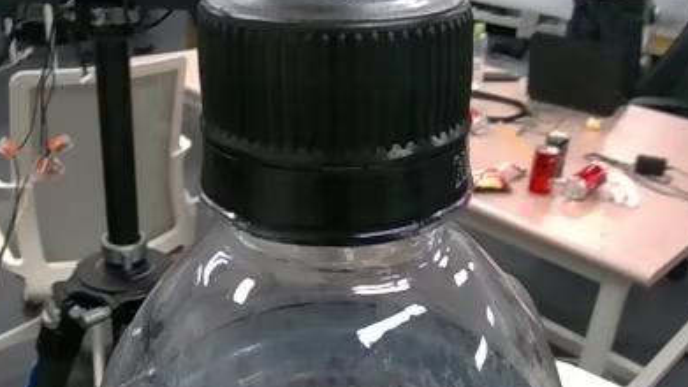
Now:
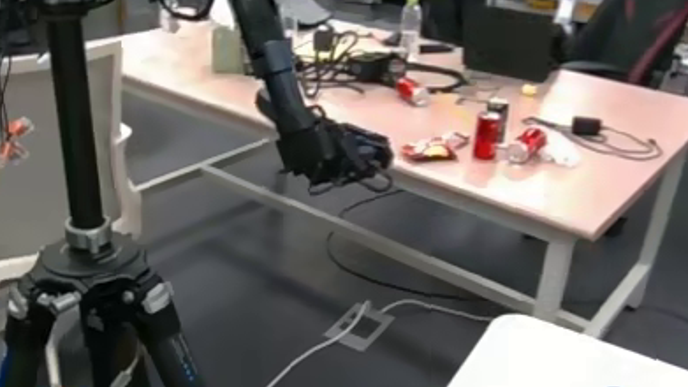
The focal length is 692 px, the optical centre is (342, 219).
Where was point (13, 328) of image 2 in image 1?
[45, 337]
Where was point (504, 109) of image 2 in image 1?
[564, 144]
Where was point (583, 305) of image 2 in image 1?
[638, 349]
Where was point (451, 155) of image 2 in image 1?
[505, 187]
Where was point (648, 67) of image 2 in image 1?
out of view
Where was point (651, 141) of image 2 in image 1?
out of view
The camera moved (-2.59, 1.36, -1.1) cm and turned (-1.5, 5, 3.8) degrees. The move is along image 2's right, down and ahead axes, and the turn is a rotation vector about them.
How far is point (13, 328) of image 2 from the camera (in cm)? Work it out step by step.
Same point in image 1: (45, 337)
Lens distortion: small
Corrected for the turn = (45, 337) rotated by (1.5, -5, -3.8) degrees = (-19, 345)
Shift in x = -19 - 13 = -32 px
Pixels from centre = -19 - 342 = -361 px
Depth = (focal length · move right - pixels from centre · move ahead) / shift = (692 · (-2.59) - (-361) · (-1.1)) / (-32) = (-1792.28 - 397.1) / (-32) = -2189.38 / (-32) = 68.4 cm
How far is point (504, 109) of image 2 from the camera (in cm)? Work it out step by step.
Same point in image 1: (564, 144)
Lens distortion: small
Corrected for the turn = (564, 144) rotated by (1.5, -5, -3.8) degrees = (494, 115)
Shift in x = 494 - 504 = -10 px
Pixels from centre = 494 - 342 = 152 px
Depth = (focal length · move right - pixels from centre · move ahead) / shift = (692 · (-2.59) - 152 · (-1.1)) / (-10) = (-1792.28 - (-167.2)) / (-10) = -1625.08 / (-10) = 162.5 cm
